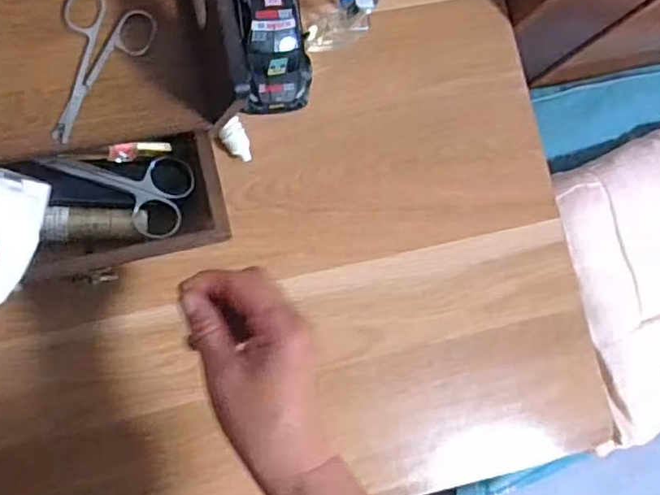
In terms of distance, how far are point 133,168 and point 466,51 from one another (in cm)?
35.0

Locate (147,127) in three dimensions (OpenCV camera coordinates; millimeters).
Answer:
(-102, -67, 339)

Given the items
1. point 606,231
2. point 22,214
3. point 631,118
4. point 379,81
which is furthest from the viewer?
point 631,118

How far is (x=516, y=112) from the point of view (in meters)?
0.60

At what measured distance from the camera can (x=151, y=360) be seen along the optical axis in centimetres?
48.5

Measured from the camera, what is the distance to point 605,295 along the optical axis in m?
0.73

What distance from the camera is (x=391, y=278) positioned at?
56.2 cm

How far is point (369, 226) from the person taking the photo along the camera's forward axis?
55.7 centimetres

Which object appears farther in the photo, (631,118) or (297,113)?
(631,118)

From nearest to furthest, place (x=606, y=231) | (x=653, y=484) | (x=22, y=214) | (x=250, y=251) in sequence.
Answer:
(x=22, y=214), (x=250, y=251), (x=606, y=231), (x=653, y=484)

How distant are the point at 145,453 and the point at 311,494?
8.39 inches

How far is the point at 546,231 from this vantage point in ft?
2.00

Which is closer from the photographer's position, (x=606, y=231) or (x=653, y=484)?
(x=606, y=231)

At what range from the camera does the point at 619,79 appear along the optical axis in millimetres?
836

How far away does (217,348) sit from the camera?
34.0 cm

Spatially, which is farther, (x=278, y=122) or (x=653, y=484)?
(x=653, y=484)

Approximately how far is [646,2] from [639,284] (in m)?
0.29

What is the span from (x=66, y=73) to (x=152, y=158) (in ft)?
0.25

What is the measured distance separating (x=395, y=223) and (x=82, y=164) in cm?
28.5

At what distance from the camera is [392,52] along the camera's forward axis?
1.890 feet

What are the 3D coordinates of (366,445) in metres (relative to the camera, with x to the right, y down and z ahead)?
(0.023, 0.154, 0.533)

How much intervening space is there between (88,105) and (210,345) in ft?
0.48

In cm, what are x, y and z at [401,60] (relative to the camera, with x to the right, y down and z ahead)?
(5.8, -16.5, 58.0)
